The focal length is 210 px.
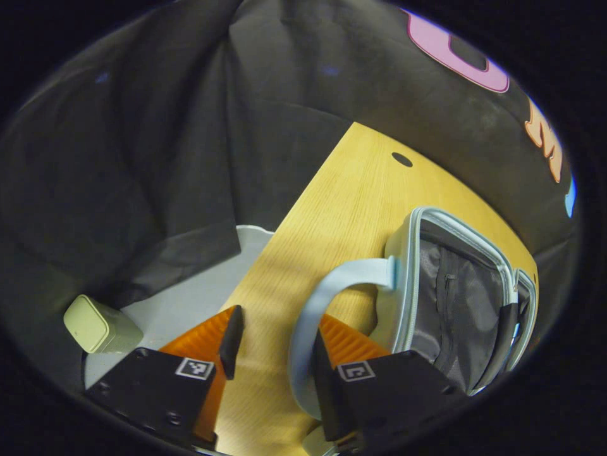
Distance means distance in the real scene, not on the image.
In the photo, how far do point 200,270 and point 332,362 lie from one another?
78.7cm

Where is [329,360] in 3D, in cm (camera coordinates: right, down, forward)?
(1.5, 7.2, 7.8)

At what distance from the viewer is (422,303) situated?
15.9 cm

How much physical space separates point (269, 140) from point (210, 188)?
0.831ft

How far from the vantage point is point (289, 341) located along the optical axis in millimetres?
140

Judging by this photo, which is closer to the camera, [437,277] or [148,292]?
[437,277]

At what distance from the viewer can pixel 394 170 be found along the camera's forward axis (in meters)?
0.36

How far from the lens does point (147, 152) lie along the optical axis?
0.33 m

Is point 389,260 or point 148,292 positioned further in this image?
point 148,292

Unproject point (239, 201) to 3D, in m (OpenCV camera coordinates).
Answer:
(-0.257, -0.122, 0.780)

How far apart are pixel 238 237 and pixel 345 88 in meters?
0.73

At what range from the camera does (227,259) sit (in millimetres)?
817

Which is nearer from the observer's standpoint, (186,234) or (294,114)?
(294,114)

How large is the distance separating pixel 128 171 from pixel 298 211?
40.0 cm

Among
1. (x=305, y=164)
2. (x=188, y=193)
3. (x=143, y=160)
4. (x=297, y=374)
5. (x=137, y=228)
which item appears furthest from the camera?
(x=305, y=164)

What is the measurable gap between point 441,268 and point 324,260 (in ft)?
0.45

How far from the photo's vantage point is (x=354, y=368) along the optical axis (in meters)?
0.06

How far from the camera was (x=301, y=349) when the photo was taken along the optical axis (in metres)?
0.10

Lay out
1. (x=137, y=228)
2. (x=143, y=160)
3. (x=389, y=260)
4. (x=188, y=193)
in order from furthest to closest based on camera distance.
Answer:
(x=188, y=193) > (x=137, y=228) > (x=143, y=160) > (x=389, y=260)

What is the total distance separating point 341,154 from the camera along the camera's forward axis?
13.33 inches

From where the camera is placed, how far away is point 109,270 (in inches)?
14.18

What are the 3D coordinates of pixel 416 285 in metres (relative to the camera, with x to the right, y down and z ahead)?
(0.083, 0.046, 0.125)

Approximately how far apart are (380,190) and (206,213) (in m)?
0.56
